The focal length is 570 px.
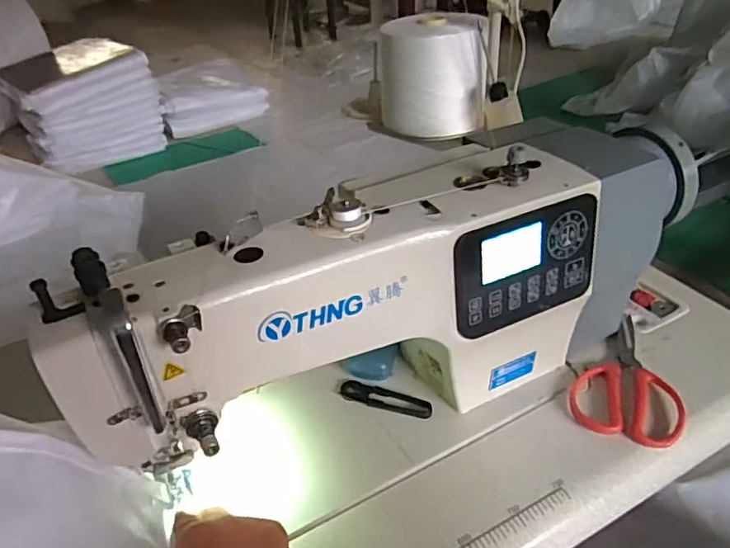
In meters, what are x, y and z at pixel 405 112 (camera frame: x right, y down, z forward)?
(0.061, -0.244, 0.856)

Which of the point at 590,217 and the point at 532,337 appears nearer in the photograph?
the point at 590,217

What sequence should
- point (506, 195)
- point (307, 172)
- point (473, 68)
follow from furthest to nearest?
point (307, 172), point (473, 68), point (506, 195)

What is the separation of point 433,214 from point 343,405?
238mm

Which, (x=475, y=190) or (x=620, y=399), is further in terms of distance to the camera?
(x=620, y=399)

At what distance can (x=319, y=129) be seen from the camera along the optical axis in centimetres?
264.7

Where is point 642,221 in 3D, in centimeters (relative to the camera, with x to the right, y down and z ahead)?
(27.8, -5.3, 56.9)

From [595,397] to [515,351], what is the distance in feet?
0.318

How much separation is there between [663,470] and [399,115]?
1.924 ft

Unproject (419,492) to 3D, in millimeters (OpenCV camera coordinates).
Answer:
(48, 192, 498)

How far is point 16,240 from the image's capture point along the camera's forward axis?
43.53 inches

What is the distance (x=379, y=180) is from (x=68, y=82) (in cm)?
255.4

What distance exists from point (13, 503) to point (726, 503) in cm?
76.7

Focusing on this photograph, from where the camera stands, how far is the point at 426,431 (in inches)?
21.90

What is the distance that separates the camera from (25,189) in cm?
109.7

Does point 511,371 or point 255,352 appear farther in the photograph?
point 511,371

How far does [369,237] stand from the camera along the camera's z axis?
0.434m

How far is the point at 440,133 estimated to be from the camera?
850 mm

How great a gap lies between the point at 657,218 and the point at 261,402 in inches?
17.49

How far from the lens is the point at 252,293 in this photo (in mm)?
389

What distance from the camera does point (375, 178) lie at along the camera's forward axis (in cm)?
51.7

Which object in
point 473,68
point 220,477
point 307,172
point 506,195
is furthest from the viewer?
point 307,172

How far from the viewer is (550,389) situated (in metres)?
0.596
